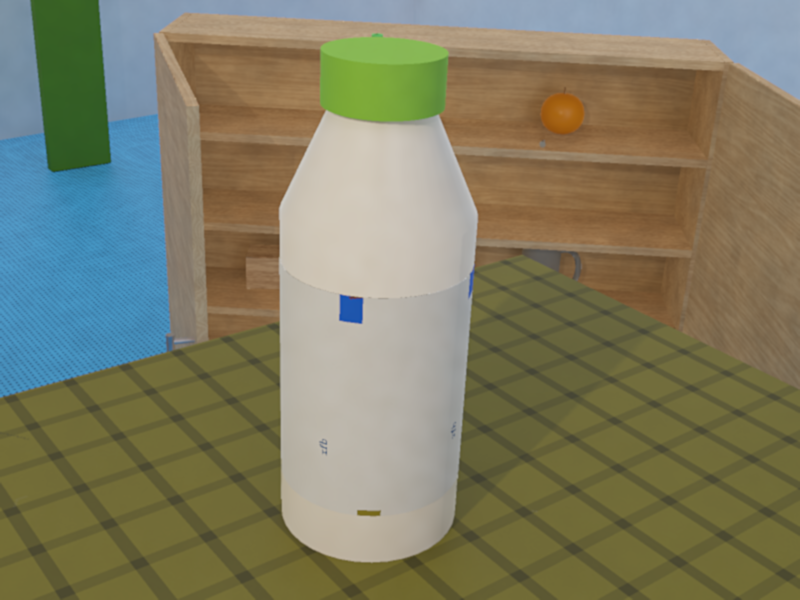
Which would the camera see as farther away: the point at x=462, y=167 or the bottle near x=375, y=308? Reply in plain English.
The point at x=462, y=167.
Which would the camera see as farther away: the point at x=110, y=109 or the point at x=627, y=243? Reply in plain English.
The point at x=110, y=109.
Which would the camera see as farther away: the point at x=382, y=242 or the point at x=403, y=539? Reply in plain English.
The point at x=403, y=539.
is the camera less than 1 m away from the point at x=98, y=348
No.
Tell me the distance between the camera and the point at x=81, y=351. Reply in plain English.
2.20 m.
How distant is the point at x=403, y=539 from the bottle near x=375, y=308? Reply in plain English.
Around 0.07 m.
